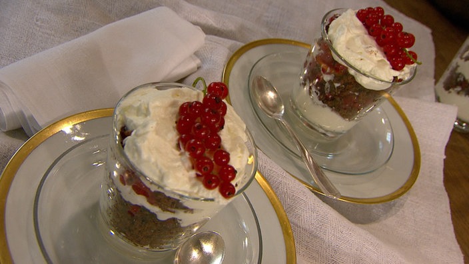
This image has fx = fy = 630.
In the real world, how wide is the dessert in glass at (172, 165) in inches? 3.2in
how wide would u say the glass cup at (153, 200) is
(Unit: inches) 3.7in
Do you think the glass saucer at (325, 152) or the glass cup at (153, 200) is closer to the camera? the glass cup
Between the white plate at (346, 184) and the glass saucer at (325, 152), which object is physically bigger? the white plate
